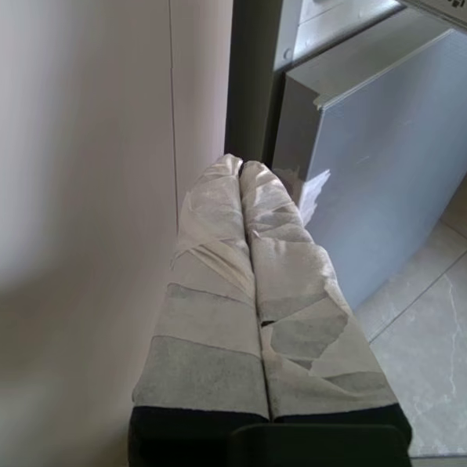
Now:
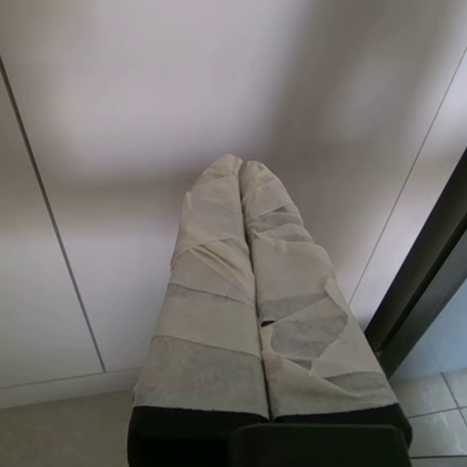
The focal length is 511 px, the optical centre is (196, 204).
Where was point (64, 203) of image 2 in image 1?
out of view
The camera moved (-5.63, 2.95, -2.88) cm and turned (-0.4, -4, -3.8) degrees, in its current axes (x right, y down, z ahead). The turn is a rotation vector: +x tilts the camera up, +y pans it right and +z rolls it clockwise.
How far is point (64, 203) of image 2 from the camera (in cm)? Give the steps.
Match in image 1: out of view, so can't triangulate
Depth by eye ≈ 57.6 cm
